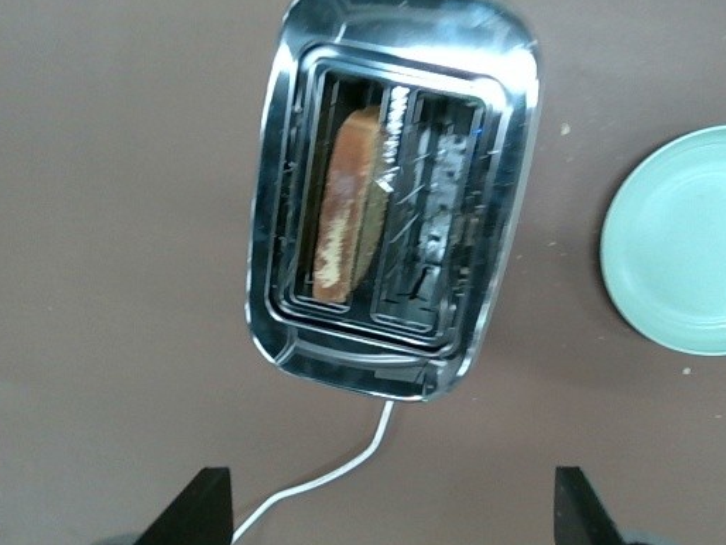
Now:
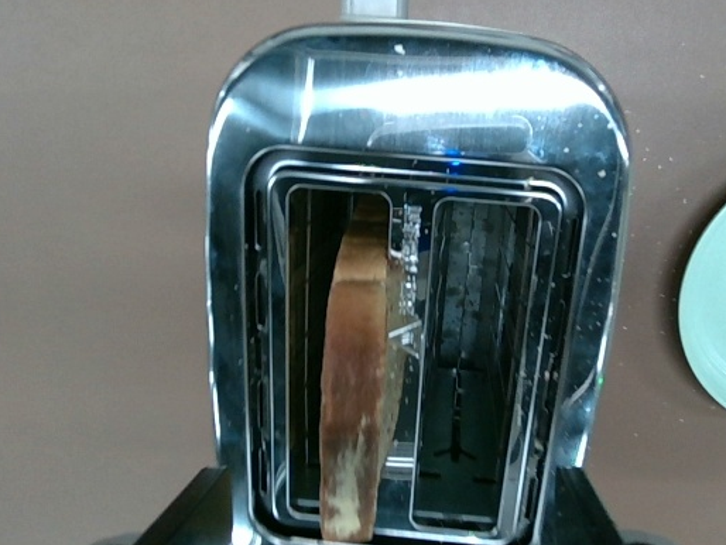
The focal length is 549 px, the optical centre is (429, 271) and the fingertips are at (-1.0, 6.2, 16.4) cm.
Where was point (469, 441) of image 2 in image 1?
[424, 292]
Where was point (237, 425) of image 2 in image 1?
[266, 228]
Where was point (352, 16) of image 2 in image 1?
out of view
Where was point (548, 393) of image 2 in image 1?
[472, 232]
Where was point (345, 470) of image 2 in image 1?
[334, 232]
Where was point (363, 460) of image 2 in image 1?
[347, 227]
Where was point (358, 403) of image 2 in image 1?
[349, 189]
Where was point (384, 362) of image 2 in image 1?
[368, 171]
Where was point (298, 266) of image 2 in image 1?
[321, 137]
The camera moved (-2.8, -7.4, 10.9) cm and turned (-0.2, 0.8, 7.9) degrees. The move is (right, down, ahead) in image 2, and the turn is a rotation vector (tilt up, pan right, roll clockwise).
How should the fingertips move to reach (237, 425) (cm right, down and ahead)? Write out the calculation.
Same point in image 1: (266, 228)
Lens distortion: small
Without the rotation = (266, 228) rotated by (0.2, -0.8, -7.9) degrees = (253, 249)
Disparity in y = 249 - 425 = -176 px
Pixels from centre = 249 - 271 = -22 px
Depth = (focal length * move down - pixels from centre * move ahead) / disparity = (549 * (-7.4) - (-22) * 10.9) / (-176) = (-4062.6 - (-239.8)) / (-176) = -3822.8 / (-176) = 21.7 cm
Right of the camera = (x - centre x) * depth / focal length = (237 - 429) * 21.7 / 549 = -7.6 cm
Down from the camera = (y - centre y) * depth / focal length = (425 - 271) * 21.7 / 549 = 6.1 cm
From the fingertips = (right, down, depth) - fingertips = (-7.6, 6.1, 21.7) - (-1.0, 6.2, 16.4) = (-6.6, -0.1, 5.3) cm
Between the fingers? no
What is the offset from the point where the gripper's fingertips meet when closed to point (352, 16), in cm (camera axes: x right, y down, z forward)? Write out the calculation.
Same point in image 1: out of view, so can't triangulate
Estimated depth ~ 21.3 cm
Right of the camera = (x - centre x) * depth / focal length = (352 - 429) * 21.3 / 549 = -3.0 cm
Down from the camera = (y - centre y) * depth / focal length = (16 - 271) * 21.3 / 549 = -9.9 cm
From the fingertips = (right, down, depth) - fingertips = (-3.0, -9.9, 21.3) - (-1.0, 6.2, 16.4) = (-2.0, -16.1, 4.9) cm
Between the fingers? no
